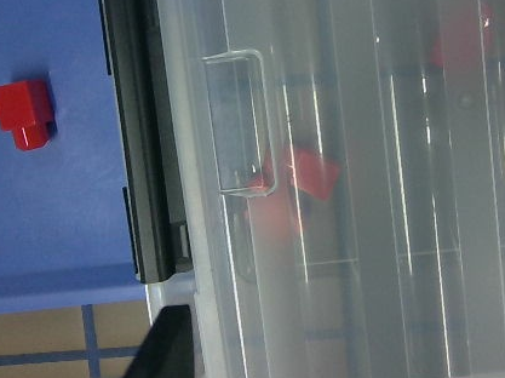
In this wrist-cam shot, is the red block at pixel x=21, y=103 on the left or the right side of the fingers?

Left, no doubt.

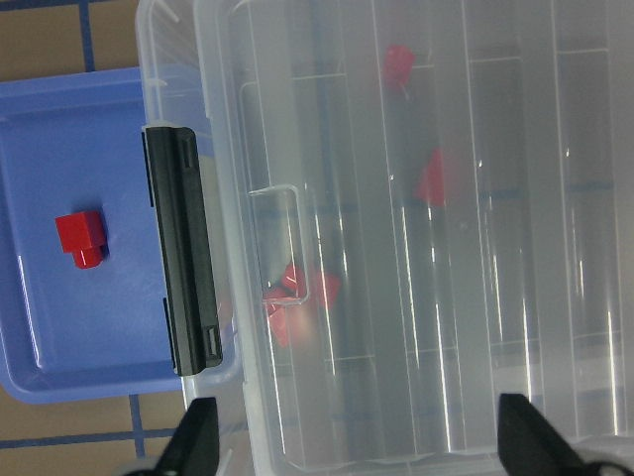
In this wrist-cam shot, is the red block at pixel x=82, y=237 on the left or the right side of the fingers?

Left, no doubt.

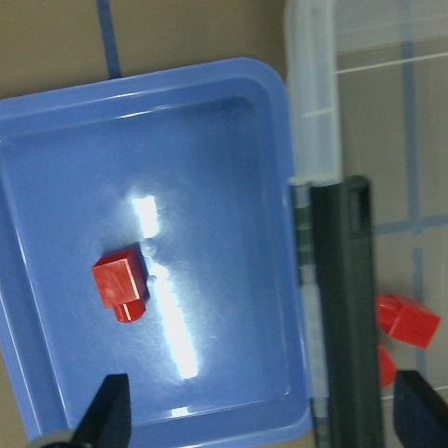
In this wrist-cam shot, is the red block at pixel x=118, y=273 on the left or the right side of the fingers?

Left, no doubt.

